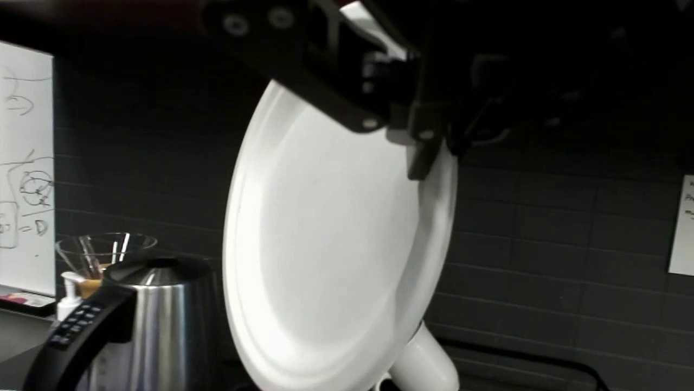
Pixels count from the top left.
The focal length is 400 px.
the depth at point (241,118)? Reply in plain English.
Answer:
Point (241,118) sits about 26.3 in away.
